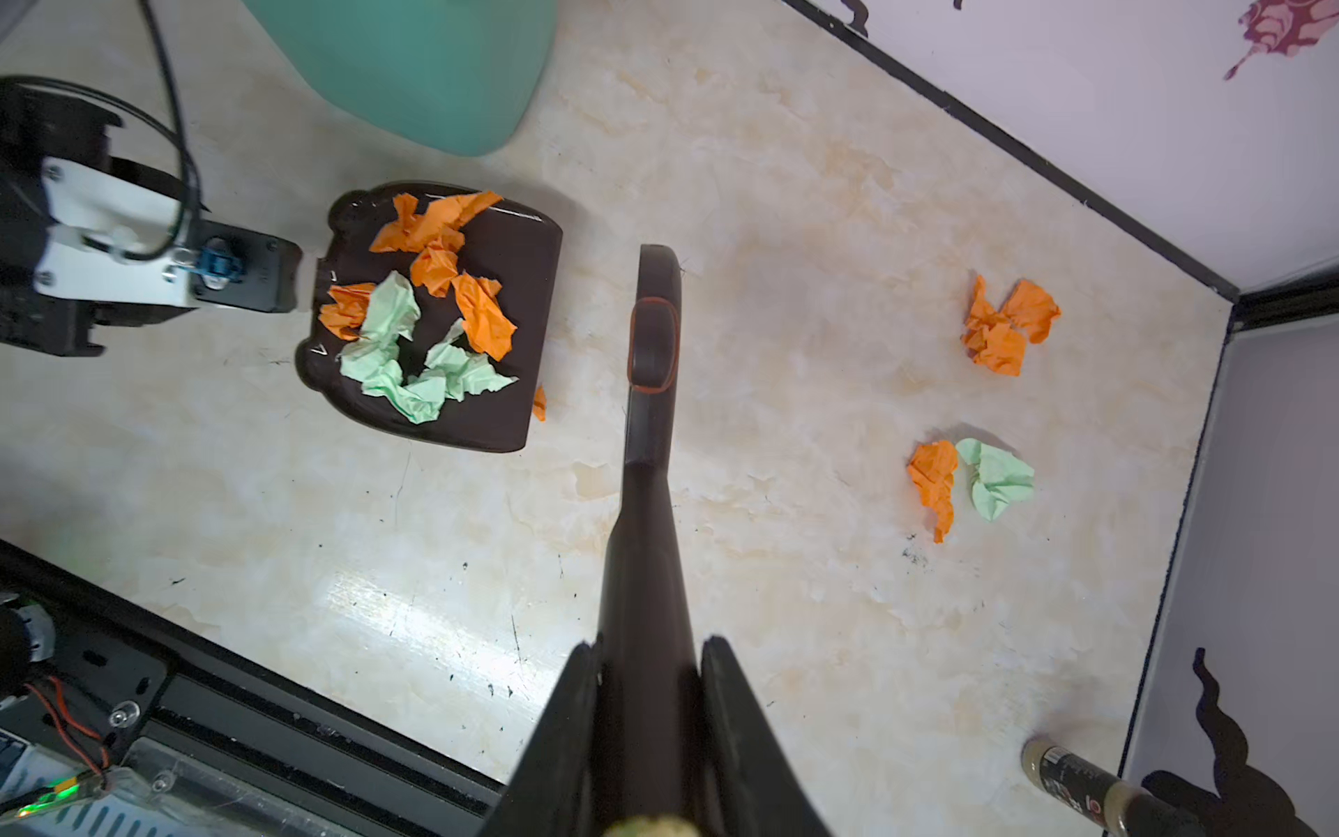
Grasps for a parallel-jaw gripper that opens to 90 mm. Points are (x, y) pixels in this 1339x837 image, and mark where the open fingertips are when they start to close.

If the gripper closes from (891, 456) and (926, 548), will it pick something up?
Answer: No

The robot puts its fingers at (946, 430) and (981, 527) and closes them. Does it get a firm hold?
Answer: Yes

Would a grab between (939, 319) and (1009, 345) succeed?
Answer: No

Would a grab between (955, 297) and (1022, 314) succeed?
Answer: No

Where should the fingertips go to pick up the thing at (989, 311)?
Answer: [[961, 333], [1028, 352]]

